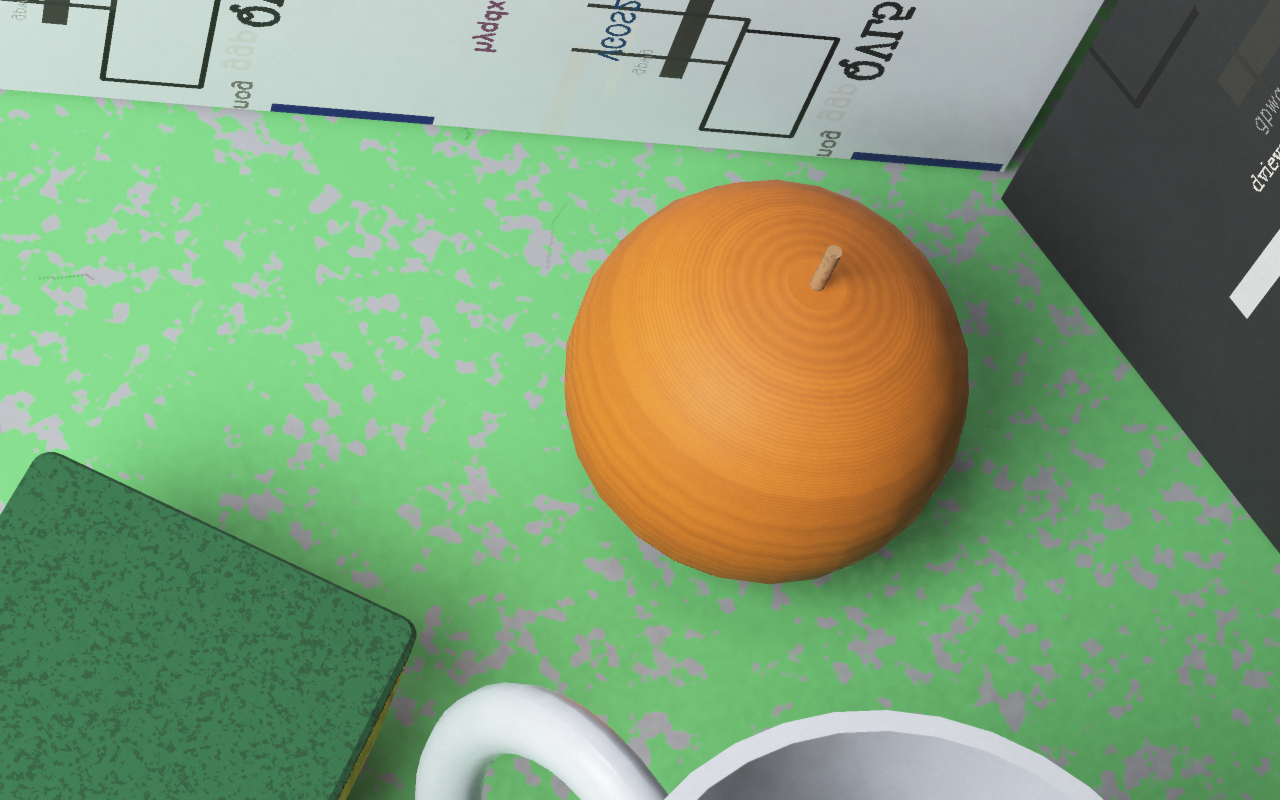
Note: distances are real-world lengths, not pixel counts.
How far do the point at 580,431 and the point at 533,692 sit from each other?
0.10 metres

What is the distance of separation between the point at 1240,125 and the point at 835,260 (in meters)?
0.09

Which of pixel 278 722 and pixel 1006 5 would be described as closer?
pixel 278 722

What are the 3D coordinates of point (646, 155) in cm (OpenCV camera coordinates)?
(0.1, -4.6, 60.3)

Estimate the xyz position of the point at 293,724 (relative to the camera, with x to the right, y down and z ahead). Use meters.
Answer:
(-0.053, 0.049, 0.486)

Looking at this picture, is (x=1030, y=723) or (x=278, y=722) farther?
(x=1030, y=723)

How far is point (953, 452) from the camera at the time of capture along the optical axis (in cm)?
53.8

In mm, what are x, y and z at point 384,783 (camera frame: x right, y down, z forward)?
(-42, 63, 527)

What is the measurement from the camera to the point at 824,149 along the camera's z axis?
0.61 m

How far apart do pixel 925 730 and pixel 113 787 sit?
127mm

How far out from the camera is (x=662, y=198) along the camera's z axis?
59.9cm

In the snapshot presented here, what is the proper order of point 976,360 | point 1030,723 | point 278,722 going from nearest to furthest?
point 278,722
point 1030,723
point 976,360

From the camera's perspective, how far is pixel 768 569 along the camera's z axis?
0.53 m

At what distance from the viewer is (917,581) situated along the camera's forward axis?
0.57 m

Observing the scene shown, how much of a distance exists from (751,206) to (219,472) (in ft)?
0.34

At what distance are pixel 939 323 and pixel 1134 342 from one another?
0.08 meters

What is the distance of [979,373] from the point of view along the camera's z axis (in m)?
0.60

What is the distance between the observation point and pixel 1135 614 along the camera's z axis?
577 mm

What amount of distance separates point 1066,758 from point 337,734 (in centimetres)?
14.2

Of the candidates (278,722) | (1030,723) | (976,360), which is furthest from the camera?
(976,360)

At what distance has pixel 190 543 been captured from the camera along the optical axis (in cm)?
49.7

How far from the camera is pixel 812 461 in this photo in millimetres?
515
